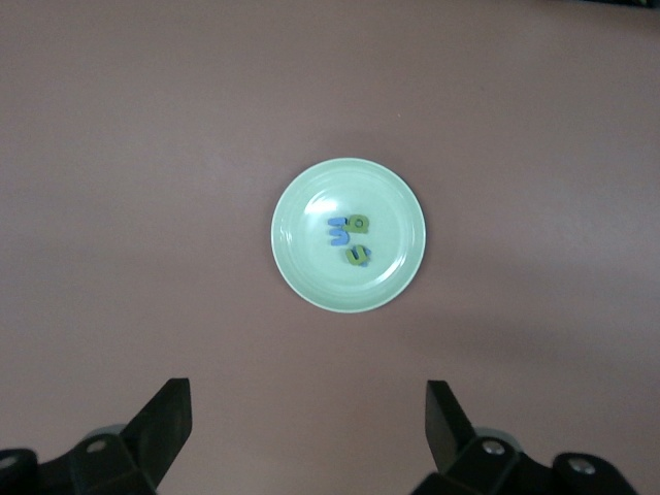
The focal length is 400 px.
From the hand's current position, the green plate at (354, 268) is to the right.
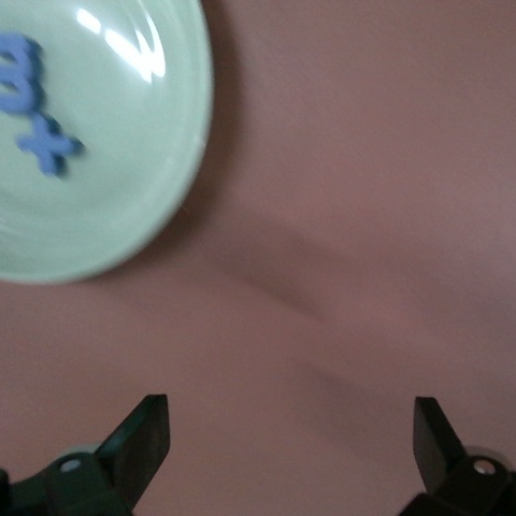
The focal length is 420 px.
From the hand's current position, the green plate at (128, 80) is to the left.
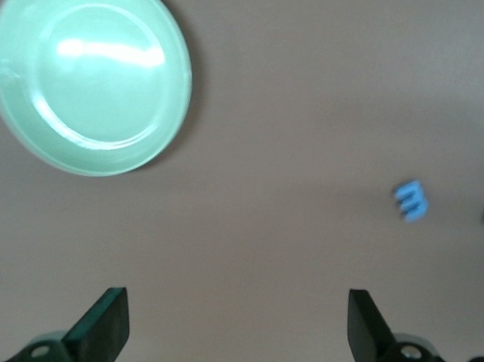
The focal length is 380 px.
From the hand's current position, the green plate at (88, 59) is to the left.
